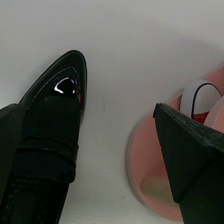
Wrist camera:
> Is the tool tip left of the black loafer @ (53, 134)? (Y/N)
N
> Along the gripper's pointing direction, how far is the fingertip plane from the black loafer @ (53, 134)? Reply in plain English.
Something like 5.1cm.
